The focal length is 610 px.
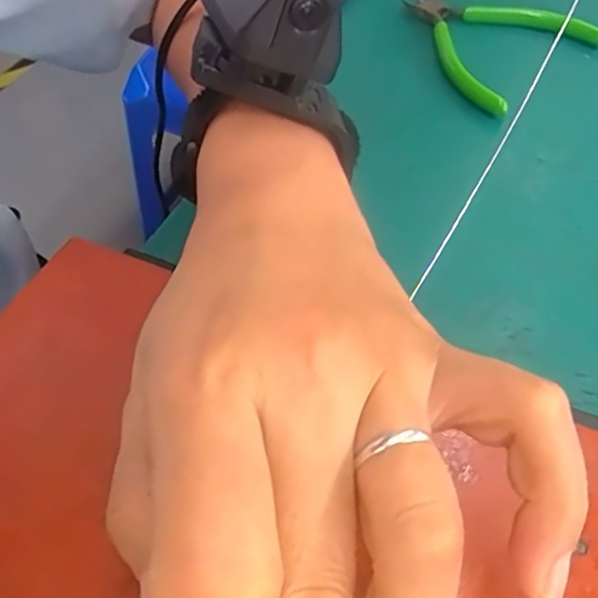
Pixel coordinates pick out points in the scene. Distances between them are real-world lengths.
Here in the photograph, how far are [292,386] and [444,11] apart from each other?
317 millimetres

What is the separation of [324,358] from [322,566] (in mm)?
38

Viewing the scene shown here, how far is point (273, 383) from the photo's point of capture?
121mm

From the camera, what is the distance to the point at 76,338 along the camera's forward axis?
0.21 metres

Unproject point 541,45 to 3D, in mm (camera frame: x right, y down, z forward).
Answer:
(146, -154, 354)

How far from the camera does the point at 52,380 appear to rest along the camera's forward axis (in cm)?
19.9

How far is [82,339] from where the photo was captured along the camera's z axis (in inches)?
8.11

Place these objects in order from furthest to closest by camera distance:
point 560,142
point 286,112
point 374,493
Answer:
1. point 560,142
2. point 286,112
3. point 374,493

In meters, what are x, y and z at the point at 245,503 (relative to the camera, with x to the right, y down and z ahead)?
(-0.009, 0.034, 0.106)

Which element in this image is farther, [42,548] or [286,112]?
[286,112]

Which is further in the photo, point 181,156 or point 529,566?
point 181,156

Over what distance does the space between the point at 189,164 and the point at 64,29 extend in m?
0.10

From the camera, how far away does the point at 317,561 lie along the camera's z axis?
0.11 m

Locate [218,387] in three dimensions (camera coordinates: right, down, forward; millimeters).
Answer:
(-15, 17, 120)

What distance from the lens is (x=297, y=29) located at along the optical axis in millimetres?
171

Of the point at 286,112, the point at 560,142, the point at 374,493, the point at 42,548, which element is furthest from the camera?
the point at 560,142

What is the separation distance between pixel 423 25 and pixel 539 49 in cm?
7.1

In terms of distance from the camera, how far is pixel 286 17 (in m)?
0.17

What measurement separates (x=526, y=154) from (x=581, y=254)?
63mm

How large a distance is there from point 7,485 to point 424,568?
13.0cm

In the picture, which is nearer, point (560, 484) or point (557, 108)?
point (560, 484)

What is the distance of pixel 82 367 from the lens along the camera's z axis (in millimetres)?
198

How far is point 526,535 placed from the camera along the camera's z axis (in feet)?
0.40
